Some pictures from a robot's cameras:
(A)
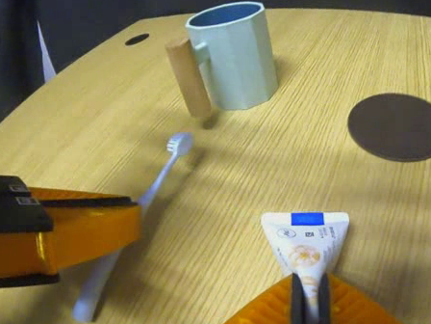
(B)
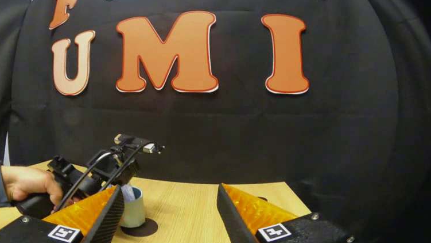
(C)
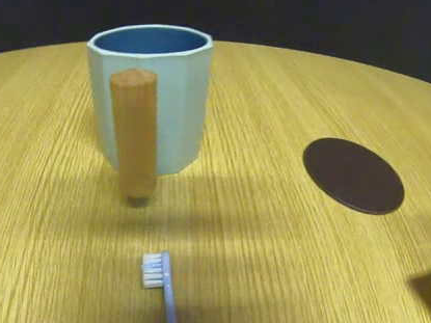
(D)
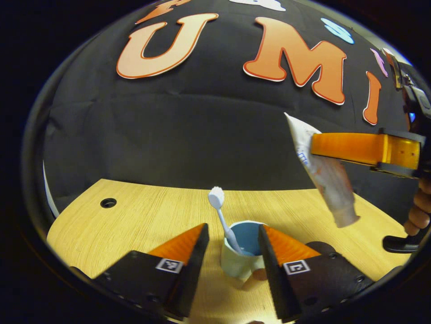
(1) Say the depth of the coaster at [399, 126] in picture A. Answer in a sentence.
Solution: From the lens, the coaster at [399, 126] in picture A is about 8.1 in away.
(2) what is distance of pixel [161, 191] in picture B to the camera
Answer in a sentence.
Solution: The camera sees pixel [161, 191] in picture B at a depth of 21.0 in.
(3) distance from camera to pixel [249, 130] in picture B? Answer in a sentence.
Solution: From the lens, pixel [249, 130] in picture B is about 22.1 in away.
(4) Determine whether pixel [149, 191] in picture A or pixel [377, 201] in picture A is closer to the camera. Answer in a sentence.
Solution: Of pixel [149, 191] in picture A and pixel [377, 201] in picture A, the camera is closer to pixel [377, 201] in picture A.
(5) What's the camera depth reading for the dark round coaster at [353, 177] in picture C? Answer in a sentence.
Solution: The depth at the dark round coaster at [353, 177] in picture C is 10.2 in.
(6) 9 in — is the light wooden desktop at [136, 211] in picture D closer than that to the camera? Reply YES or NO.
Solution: NO
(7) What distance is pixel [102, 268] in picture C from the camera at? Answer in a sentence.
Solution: In camera coordinates, pixel [102, 268] in picture C has a depth of 6.5 in.
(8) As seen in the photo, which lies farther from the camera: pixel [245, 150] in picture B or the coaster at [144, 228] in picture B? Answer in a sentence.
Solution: From the camera's viewpoint, the farther of pixel [245, 150] in picture B and the coaster at [144, 228] in picture B is pixel [245, 150] in picture B.
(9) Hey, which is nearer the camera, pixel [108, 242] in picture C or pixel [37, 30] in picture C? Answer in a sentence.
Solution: Of pixel [108, 242] in picture C and pixel [37, 30] in picture C, the one in front from the camera's view is pixel [108, 242] in picture C.
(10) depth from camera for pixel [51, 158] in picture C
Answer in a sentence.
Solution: From the lens, pixel [51, 158] in picture C is about 9.2 in away.
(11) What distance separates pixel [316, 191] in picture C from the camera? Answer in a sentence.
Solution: Pixel [316, 191] in picture C appears at a camera distance of 9.4 in.
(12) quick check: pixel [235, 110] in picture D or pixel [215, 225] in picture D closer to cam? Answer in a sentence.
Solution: Between pixel [235, 110] in picture D and pixel [215, 225] in picture D, the one closer to the camera is pixel [215, 225] in picture D.
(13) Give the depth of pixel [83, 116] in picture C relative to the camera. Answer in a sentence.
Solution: Pixel [83, 116] in picture C sits 11.1 in from the camera.
